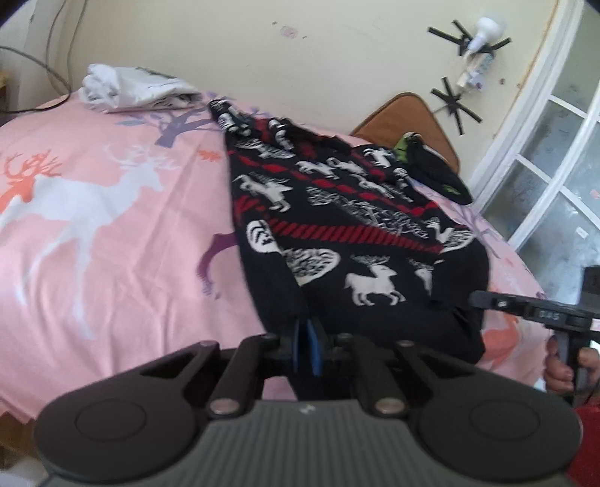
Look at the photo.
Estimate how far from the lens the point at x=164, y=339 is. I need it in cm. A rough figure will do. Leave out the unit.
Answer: 13
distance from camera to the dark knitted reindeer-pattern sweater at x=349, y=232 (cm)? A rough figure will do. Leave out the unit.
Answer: 27
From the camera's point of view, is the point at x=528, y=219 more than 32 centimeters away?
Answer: yes
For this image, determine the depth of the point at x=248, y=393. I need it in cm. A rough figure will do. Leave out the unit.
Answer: 6
